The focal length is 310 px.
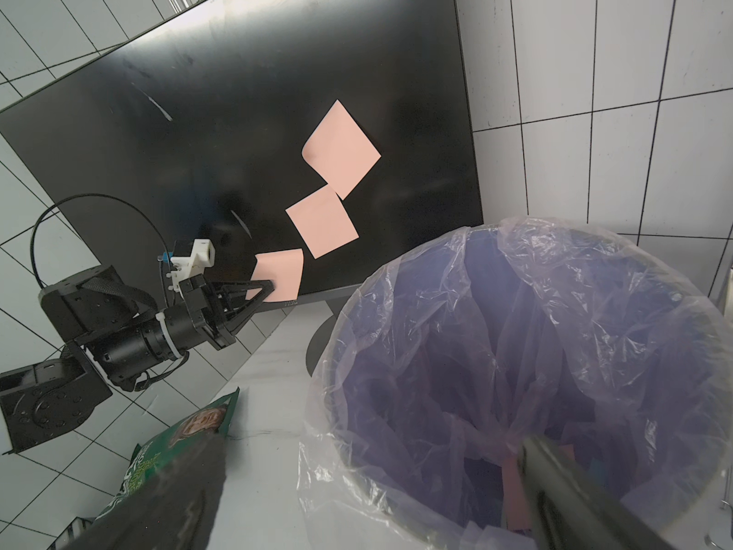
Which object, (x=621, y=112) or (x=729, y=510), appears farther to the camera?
(x=621, y=112)

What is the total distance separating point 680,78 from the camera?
0.30 meters

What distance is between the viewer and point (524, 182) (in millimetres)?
449

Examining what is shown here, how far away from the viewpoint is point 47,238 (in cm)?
53.8

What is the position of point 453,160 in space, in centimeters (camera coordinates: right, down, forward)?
(10.3, -12.6, 36.0)

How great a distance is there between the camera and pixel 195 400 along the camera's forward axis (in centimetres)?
74.1

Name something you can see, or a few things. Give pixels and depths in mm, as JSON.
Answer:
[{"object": "sticky note", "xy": [281, 272], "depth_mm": 434}]

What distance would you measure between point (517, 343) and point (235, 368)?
710 mm

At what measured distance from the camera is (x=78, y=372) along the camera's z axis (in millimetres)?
318

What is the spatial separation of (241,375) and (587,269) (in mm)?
715

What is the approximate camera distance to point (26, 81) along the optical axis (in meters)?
0.50

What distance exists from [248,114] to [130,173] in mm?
214

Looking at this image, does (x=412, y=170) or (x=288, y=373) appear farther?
(x=288, y=373)

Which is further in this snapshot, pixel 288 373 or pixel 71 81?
pixel 288 373

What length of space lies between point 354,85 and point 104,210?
43.5 cm

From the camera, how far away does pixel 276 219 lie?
17.25 inches

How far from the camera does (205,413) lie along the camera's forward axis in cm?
61.5

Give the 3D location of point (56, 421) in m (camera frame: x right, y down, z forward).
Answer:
(-0.300, 0.133, 0.305)
